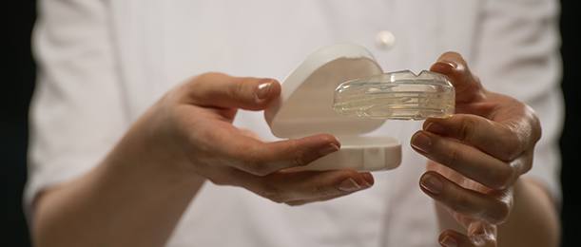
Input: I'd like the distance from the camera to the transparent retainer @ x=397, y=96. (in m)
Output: around 0.606 meters
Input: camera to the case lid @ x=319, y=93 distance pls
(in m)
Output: around 0.667 meters
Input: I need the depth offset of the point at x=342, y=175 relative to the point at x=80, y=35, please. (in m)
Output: around -0.275 meters
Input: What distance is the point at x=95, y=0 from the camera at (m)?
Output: around 0.902 meters
